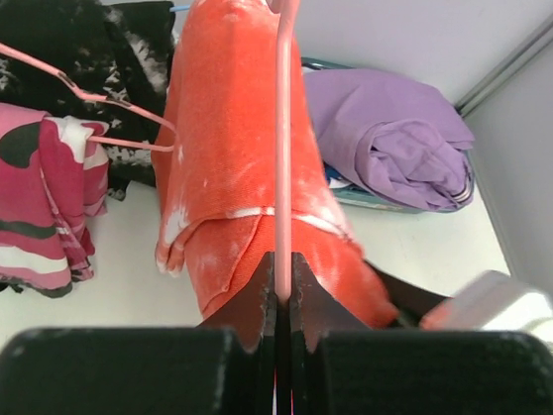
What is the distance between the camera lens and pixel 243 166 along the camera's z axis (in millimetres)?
187

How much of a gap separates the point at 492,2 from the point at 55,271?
2.359ft

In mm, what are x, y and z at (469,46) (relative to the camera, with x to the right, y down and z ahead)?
(349, -293, 685)

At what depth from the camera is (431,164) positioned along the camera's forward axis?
20.78 inches

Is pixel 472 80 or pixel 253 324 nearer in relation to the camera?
pixel 253 324

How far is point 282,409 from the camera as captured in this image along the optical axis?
10.0 cm

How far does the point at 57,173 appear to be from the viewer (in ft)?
1.069

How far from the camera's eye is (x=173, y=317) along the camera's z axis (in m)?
0.508

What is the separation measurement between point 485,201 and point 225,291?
0.751 metres

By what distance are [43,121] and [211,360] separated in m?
0.335

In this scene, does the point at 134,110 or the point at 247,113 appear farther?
the point at 134,110

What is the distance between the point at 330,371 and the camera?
0.032m

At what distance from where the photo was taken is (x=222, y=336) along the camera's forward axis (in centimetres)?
3.5

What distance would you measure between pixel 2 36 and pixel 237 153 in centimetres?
28.0

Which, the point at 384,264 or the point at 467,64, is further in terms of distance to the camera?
the point at 467,64

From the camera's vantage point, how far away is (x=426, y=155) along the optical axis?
20.50 inches

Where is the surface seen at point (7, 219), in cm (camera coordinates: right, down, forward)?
(-24.0, 1.1, 34.7)

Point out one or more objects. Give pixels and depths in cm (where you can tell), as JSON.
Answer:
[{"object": "pink wire hanger", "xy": [283, 123]}, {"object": "cloth", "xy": [237, 143], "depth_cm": 19.4}]
